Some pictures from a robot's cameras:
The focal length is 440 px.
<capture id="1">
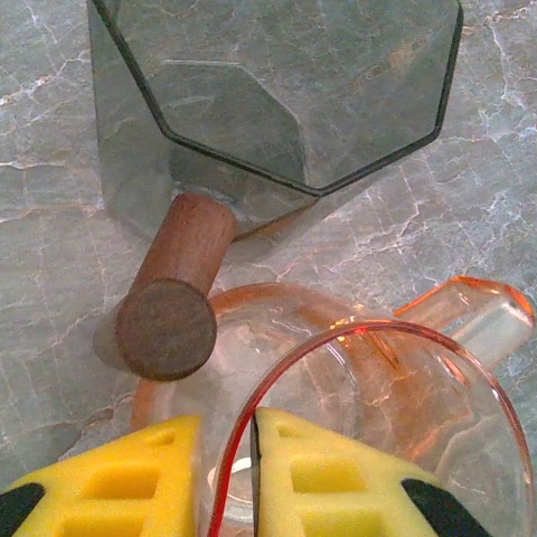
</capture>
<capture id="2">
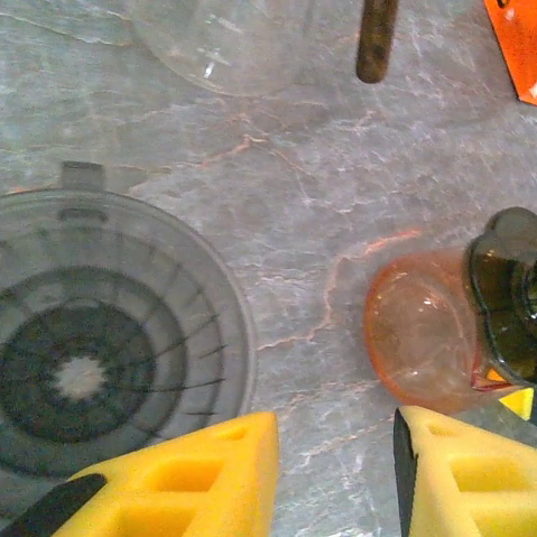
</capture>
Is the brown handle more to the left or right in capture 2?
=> Right
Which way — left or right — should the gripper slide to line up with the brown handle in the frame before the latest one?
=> Left
